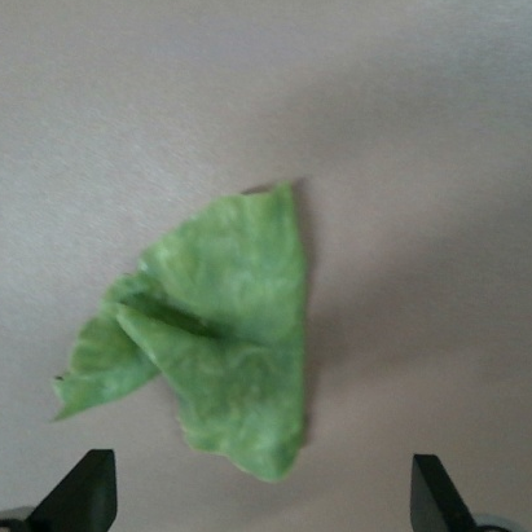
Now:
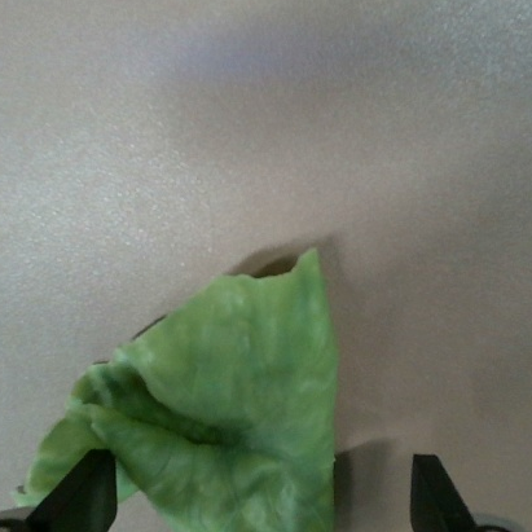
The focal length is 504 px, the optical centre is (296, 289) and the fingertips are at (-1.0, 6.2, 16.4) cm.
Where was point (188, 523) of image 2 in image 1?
[191, 395]
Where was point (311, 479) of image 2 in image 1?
[284, 362]
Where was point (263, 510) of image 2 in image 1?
[248, 386]
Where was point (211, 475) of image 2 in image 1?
[209, 356]
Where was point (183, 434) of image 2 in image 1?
[187, 328]
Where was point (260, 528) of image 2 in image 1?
[246, 401]
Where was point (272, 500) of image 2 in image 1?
[255, 377]
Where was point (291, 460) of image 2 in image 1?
[269, 345]
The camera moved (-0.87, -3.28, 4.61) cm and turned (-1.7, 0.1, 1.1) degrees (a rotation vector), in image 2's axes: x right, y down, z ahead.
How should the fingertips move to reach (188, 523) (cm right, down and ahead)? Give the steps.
In image 1: (191, 395)
Lens distortion: small
With the camera's turn undone = (191, 395) rotated by (1.7, -0.1, -1.1) degrees = (193, 382)
Shift in y = 382 - 523 = -141 px
Pixels from centre = 382 - 289 = 93 px
Depth = (focal length · move down - pixels from centre · move ahead) / shift = (504 · (-3.28) - 93 · 4.61) / (-141) = (-1653.12 - 428.73) / (-141) = -2081.85 / (-141) = 14.8 cm
Right of the camera = (x - centre x) · depth / focal length = (188 - 296) · 14.8 / 504 = -3.2 cm
Down from the camera = (y - centre y) · depth / focal length = (523 - 289) · 14.8 / 504 = 6.9 cm
From the fingertips = (right, down, depth) - fingertips = (-3.2, 6.9, 14.8) - (-1.0, 6.2, 16.4) = (-2.2, 0.7, -1.6) cm
Would the fingertips close on that exact spot? maybe
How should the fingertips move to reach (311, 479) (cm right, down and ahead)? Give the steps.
In image 1: (284, 362)
Lens distortion: small
With the camera's turn undone = (284, 362) rotated by (1.7, -0.1, -1.1) degrees = (284, 347)
Shift in y = 347 - 479 = -132 px
Pixels from centre = 347 - 289 = 58 px
Depth = (focal length · move down - pixels from centre · move ahead) / shift = (504 · (-3.28) - 58 · 4.61) / (-132) = (-1653.12 - 267.38) / (-132) = -1920.5 / (-132) = 14.5 cm
Right of the camera = (x - centre x) · depth / focal length = (311 - 296) · 14.5 / 504 = 0.4 cm
Down from the camera = (y - centre y) · depth / focal length = (479 - 289) · 14.5 / 504 = 5.5 cm
From the fingertips = (right, down, depth) - fingertips = (0.4, 5.5, 14.5) - (-1.0, 6.2, 16.4) = (1.4, -0.7, -1.9) cm
Would the fingertips close on that exact spot? yes
